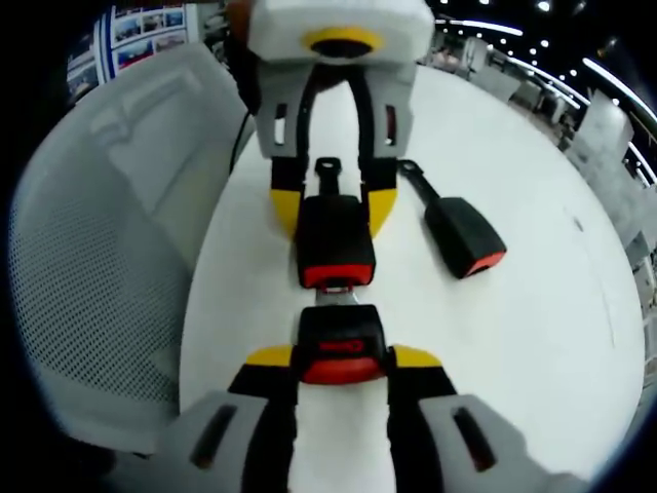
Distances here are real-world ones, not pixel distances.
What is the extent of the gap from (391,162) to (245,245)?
0.13 m

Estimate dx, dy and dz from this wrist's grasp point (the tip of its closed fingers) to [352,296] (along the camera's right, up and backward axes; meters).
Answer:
(0.008, 0.033, -0.015)

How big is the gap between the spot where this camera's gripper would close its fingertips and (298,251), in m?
0.07

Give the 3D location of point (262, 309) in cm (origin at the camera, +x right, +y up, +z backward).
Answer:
(-5.0, -4.0, -14.1)

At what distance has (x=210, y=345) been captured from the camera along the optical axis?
12.3 cm

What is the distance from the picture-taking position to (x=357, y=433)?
98 mm

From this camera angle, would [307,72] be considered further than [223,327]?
No

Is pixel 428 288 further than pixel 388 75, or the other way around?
pixel 428 288

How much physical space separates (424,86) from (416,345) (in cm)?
81.6

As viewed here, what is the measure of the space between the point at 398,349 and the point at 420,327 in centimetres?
4.8

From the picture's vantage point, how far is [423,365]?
8.2 cm

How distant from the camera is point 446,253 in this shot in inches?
6.38

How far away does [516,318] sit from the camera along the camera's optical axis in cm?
13.6

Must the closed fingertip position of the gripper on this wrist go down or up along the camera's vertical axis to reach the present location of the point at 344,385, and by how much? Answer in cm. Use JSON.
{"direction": "down", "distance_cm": 2.1}

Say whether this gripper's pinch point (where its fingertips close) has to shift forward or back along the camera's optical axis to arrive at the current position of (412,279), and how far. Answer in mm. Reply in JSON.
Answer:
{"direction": "forward", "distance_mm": 32}

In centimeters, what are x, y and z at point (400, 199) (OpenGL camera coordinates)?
(6.5, 5.2, -20.5)

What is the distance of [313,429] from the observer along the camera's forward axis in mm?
99

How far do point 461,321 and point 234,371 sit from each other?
0.540 ft

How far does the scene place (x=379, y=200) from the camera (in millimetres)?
143

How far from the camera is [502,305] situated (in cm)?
14.4

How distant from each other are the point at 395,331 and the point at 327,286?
2.18 inches

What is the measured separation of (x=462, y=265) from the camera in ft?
0.47

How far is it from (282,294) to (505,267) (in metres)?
0.20

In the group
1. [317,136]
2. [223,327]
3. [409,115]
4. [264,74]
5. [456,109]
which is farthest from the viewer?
[456,109]

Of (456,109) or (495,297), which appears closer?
(495,297)

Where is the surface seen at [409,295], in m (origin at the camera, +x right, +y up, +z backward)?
(0.054, -0.032, -0.150)

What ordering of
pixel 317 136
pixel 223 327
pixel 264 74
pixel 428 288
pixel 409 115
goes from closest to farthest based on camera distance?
pixel 264 74
pixel 409 115
pixel 223 327
pixel 428 288
pixel 317 136
